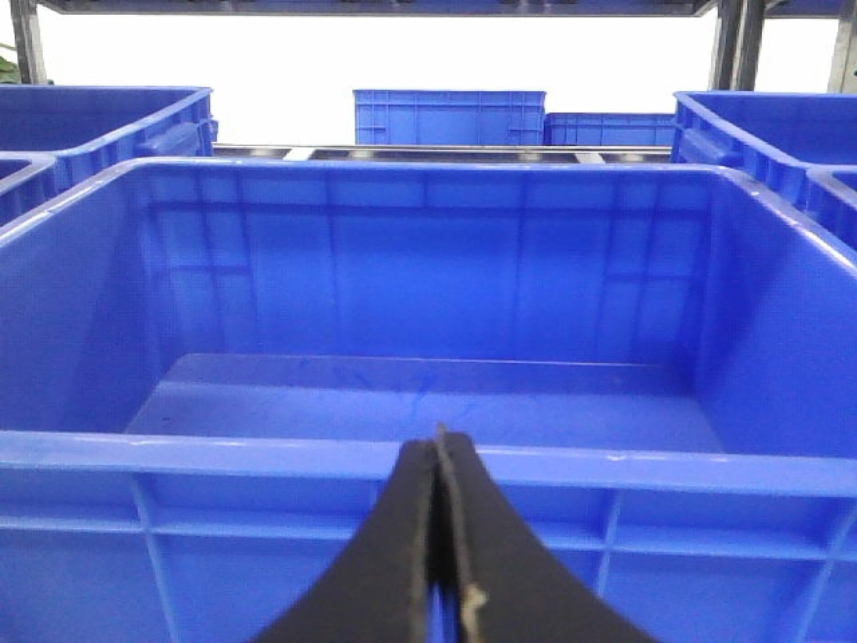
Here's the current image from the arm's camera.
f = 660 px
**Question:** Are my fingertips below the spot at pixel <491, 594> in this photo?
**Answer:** No.

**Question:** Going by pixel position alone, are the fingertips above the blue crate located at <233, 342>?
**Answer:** No.

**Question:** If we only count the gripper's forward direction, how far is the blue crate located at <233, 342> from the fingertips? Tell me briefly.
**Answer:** About 15.3 inches, forward only.

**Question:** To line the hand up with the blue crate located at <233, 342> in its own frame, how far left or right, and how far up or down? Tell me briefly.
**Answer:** Move 6.3 inches left and 5.6 inches down.

